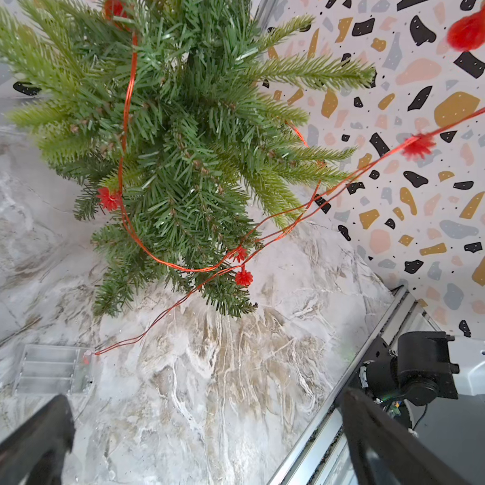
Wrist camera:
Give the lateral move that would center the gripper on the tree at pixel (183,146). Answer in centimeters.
left by 1.8
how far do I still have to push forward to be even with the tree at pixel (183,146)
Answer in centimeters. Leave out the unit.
14.0
